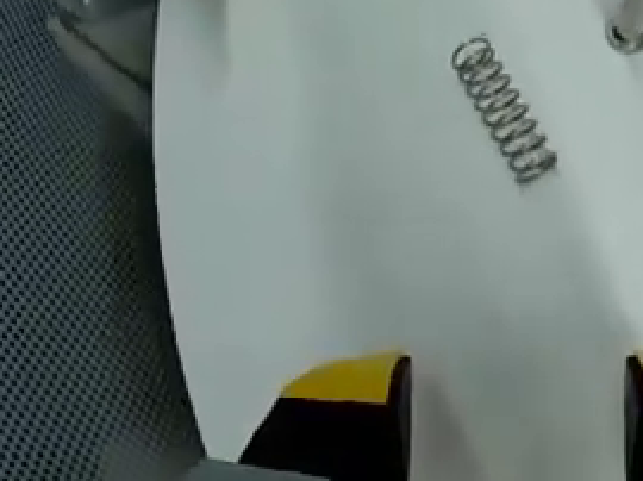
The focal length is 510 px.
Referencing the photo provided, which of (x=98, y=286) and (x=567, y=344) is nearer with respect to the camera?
(x=567, y=344)

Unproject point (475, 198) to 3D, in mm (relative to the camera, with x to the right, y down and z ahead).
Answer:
(50, -13, 159)

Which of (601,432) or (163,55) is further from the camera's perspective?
(163,55)

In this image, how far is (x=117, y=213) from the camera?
23.8 cm

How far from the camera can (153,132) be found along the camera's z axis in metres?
0.23

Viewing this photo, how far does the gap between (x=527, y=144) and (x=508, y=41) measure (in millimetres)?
43

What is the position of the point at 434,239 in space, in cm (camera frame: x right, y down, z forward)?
(3.7, 0.0, 16.3)

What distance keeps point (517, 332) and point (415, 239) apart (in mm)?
45

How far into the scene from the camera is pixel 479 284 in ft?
0.51

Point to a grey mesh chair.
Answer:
(8, 198)

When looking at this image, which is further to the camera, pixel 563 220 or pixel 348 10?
pixel 348 10

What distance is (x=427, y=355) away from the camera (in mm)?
157

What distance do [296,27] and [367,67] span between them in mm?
44

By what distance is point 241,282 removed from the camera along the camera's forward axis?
19.2cm

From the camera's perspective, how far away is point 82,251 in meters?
0.22

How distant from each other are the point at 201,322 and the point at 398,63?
0.13 metres

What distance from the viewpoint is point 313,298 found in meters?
0.18

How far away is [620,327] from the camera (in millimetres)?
133
